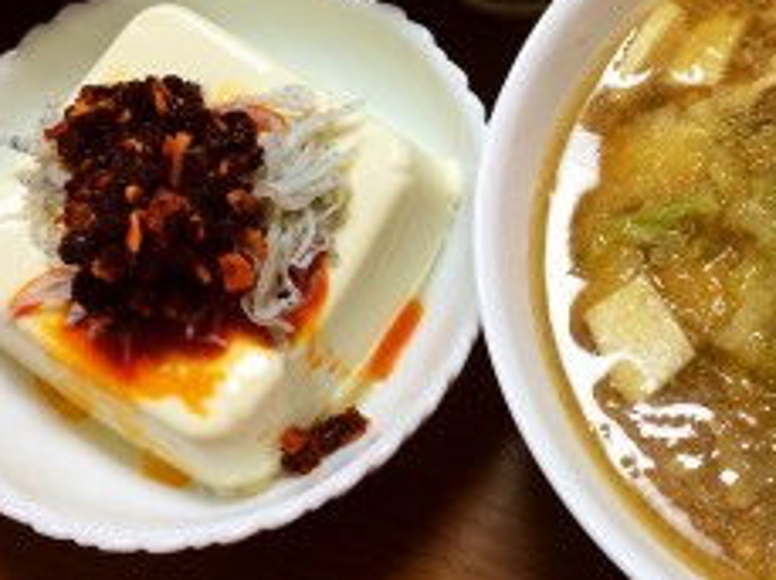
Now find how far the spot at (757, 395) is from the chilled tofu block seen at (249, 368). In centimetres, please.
10.1
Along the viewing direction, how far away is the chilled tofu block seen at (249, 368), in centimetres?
41.8
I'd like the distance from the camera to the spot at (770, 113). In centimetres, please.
42.5
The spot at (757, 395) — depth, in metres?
0.402
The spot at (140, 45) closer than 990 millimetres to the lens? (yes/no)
Yes
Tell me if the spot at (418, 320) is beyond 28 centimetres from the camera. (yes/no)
Yes
